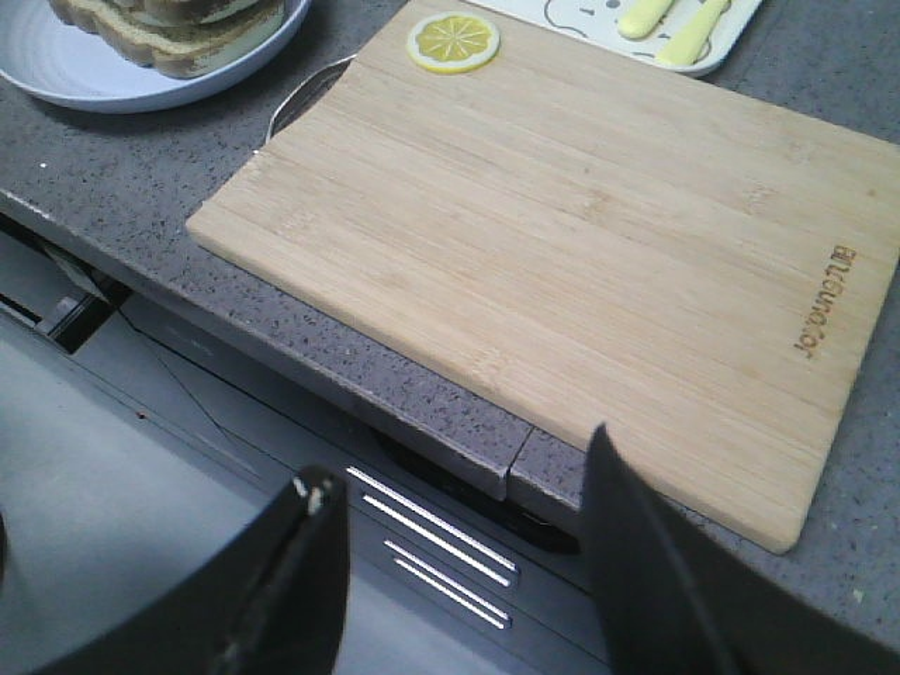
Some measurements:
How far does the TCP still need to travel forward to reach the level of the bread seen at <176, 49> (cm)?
37.3 cm
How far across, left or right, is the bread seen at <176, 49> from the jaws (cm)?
left: 17.6 cm
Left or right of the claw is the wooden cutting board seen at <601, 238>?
right
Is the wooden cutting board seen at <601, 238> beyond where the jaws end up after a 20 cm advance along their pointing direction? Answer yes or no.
yes
